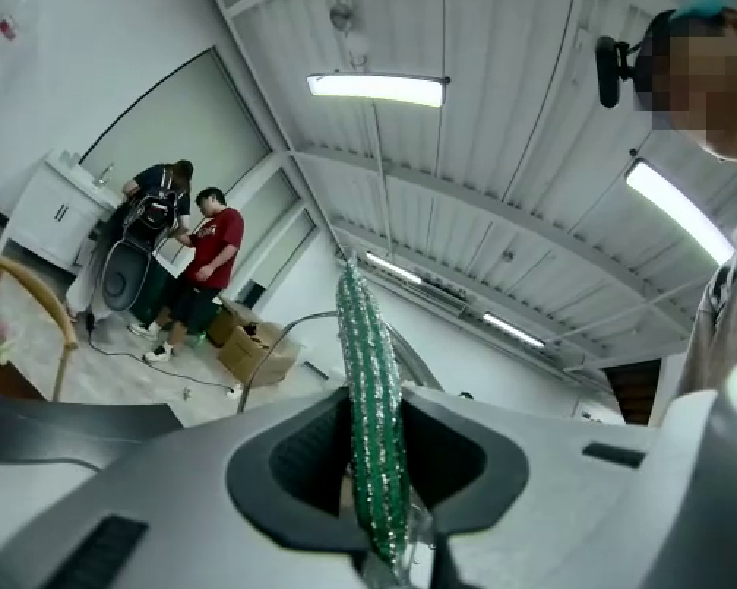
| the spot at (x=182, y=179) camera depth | 4.0 ft. |
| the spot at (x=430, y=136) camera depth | 5.6 ft. |
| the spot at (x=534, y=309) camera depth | 10.2 ft. |
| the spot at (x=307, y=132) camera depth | 8.0 ft. |
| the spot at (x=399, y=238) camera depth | 12.0 ft. |
